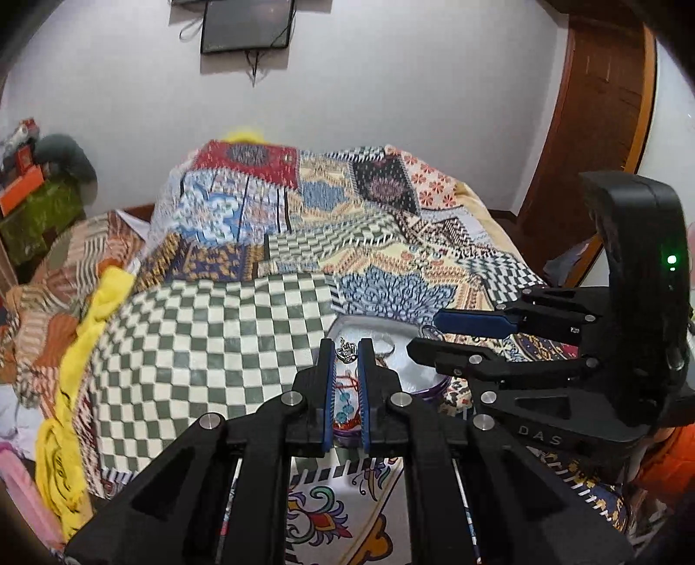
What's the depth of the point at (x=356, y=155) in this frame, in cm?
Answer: Looks like 67.0 cm.
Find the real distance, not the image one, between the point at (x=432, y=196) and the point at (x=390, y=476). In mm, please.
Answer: Close to 614 mm.
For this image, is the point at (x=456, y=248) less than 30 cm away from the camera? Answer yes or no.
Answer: No.
